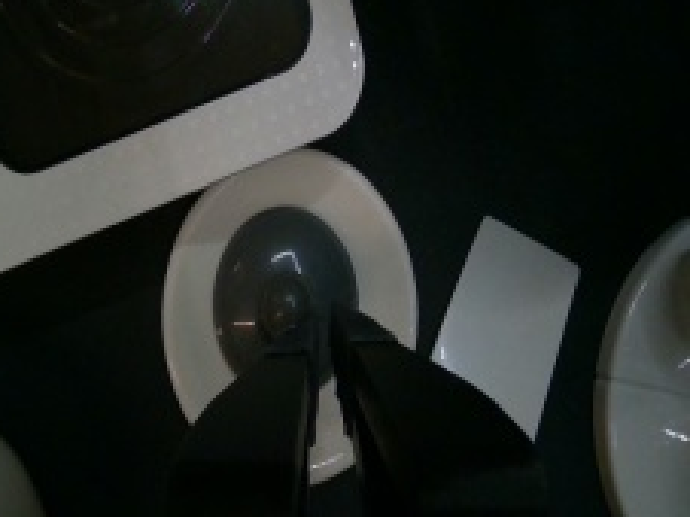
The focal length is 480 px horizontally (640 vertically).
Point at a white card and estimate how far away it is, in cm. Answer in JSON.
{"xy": [509, 329], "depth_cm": 19.4}
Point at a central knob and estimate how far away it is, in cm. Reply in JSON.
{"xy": [287, 305], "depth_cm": 17.5}
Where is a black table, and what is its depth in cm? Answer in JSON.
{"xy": [95, 311], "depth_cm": 18.7}
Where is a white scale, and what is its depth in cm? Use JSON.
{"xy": [126, 22], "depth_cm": 16.2}
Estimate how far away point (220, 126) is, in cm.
15.9
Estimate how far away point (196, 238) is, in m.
0.181
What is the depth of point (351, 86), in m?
0.160
